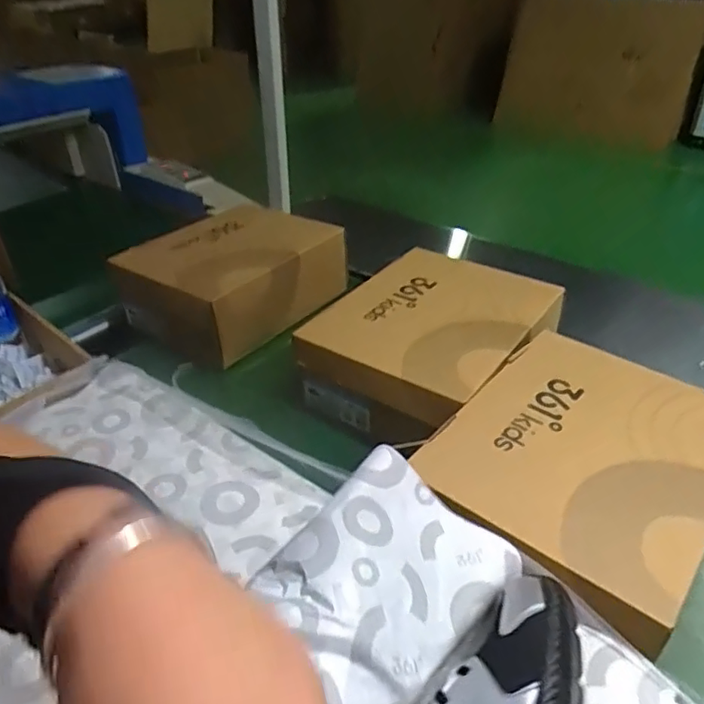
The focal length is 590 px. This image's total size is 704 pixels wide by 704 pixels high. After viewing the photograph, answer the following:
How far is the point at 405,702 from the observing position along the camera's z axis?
0.320 meters

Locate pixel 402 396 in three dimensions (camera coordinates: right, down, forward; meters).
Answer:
(0.057, 0.051, 0.664)

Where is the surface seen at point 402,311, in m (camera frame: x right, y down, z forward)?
(0.065, -0.051, 0.748)

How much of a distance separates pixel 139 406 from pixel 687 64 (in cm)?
262.5

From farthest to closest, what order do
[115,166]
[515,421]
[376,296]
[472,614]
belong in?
[115,166]
[376,296]
[515,421]
[472,614]

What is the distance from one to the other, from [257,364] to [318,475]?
0.368m

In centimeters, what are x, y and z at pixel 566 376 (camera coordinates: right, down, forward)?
(22.6, 2.6, 62.1)

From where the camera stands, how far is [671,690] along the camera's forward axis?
36.3 centimetres

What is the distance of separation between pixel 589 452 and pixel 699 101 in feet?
7.786

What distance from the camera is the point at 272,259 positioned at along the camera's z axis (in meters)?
0.834

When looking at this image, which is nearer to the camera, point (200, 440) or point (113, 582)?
point (113, 582)

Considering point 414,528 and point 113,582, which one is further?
point 414,528

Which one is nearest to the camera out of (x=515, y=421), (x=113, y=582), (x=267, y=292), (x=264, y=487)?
(x=113, y=582)

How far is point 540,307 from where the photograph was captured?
2.402 feet

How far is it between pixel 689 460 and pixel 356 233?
0.837 metres

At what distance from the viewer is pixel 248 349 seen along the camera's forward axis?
84.4 centimetres

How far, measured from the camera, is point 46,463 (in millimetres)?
224

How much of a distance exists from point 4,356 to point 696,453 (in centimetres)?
71.7

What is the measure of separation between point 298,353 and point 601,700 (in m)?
0.467

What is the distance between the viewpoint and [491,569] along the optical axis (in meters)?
0.388

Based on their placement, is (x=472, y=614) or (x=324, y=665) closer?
(x=324, y=665)

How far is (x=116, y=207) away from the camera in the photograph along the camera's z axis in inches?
47.36

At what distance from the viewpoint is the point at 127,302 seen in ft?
2.738
